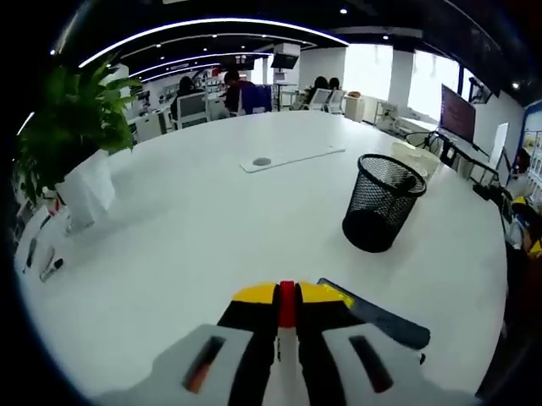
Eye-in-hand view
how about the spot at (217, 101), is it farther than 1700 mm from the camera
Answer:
yes
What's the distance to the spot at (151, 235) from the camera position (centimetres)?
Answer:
Its depth is about 21.0 cm.
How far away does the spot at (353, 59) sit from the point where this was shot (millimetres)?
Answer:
Estimated at 3521 mm.
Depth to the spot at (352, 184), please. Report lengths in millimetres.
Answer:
Its depth is about 327 mm.
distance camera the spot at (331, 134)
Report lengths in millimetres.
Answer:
Estimated at 576 mm.
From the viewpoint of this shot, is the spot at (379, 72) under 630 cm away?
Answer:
yes
